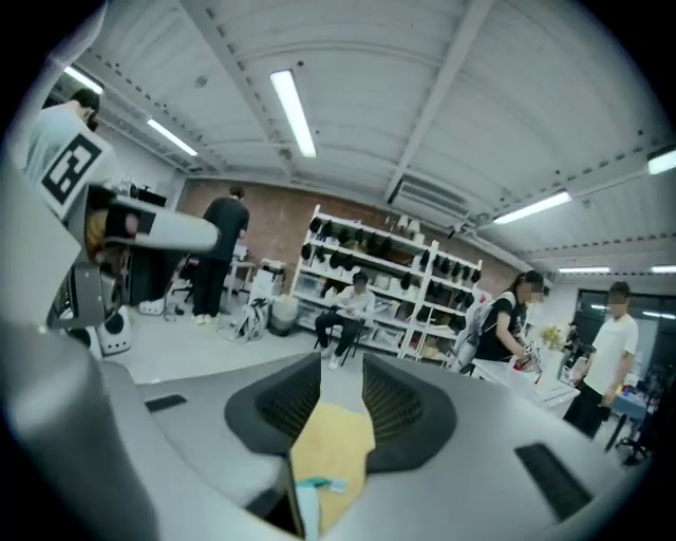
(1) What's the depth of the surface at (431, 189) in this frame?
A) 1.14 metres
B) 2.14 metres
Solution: B) 2.14 metres
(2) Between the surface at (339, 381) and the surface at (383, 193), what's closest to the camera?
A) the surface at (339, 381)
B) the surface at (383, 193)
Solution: A) the surface at (339, 381)
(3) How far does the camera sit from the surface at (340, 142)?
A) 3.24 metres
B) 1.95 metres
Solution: B) 1.95 metres
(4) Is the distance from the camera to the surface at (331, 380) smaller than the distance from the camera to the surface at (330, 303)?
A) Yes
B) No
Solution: A) Yes
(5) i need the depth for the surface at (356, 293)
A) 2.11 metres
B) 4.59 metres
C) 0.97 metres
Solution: A) 2.11 metres
